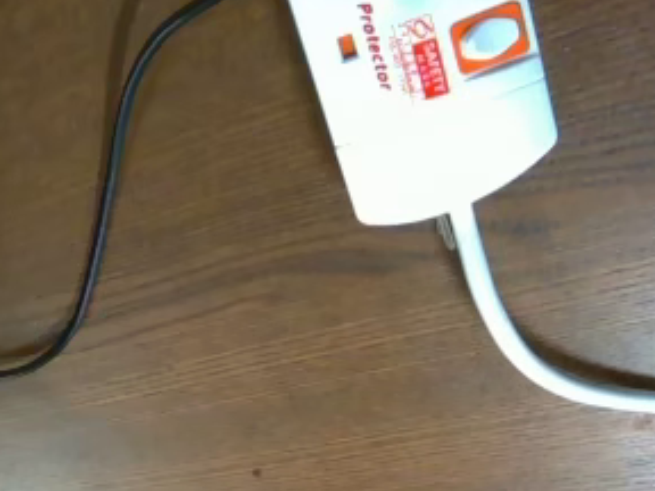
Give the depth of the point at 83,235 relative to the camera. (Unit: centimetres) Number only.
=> 29.5
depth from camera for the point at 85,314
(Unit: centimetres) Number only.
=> 30.5
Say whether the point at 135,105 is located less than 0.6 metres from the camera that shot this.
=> yes
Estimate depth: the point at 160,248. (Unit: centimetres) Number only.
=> 29.3
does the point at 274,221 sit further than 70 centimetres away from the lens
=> no
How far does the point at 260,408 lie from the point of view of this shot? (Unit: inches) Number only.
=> 12.3
